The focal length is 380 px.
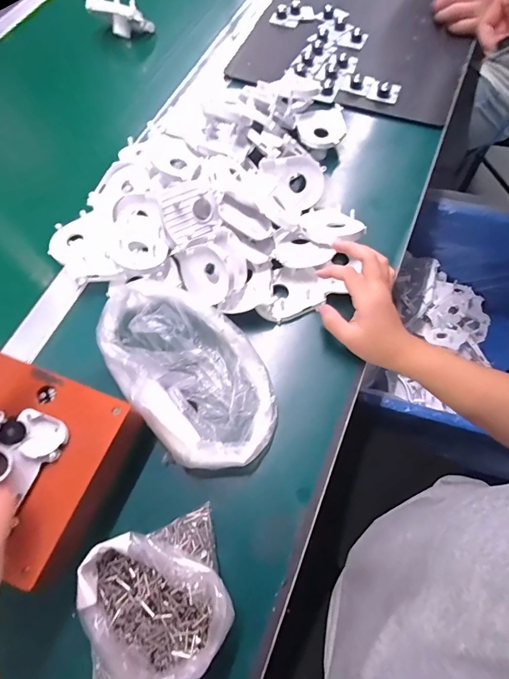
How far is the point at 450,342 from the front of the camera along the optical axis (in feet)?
2.368

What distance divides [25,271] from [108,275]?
2.129 ft

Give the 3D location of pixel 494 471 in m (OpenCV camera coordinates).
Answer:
(0.317, 0.174, 0.476)

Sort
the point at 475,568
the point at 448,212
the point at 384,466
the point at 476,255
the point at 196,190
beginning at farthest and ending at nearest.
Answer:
the point at 476,255
the point at 448,212
the point at 384,466
the point at 196,190
the point at 475,568

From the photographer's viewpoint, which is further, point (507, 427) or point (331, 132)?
point (331, 132)

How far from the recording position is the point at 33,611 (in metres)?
0.318

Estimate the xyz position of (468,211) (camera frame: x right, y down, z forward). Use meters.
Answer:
(0.388, -0.232, 0.665)

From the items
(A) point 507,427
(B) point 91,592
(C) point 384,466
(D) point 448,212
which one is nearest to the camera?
(B) point 91,592

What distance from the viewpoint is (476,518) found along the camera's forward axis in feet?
0.791

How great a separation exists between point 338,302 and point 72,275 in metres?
0.309

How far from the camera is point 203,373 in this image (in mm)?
414

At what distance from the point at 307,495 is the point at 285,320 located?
0.192m

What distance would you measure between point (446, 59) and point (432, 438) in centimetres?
62.4

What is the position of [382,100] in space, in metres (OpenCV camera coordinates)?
(0.198, -0.367, 0.577)

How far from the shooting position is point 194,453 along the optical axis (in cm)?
34.6

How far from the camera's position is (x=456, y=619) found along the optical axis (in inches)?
8.68

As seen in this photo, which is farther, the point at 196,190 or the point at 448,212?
the point at 448,212

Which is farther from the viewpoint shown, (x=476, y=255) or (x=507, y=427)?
(x=476, y=255)

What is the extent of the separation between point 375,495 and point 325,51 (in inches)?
27.75

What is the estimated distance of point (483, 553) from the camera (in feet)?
0.716

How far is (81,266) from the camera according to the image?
442mm

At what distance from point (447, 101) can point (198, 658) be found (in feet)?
2.485

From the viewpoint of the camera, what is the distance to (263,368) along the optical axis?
0.400 meters
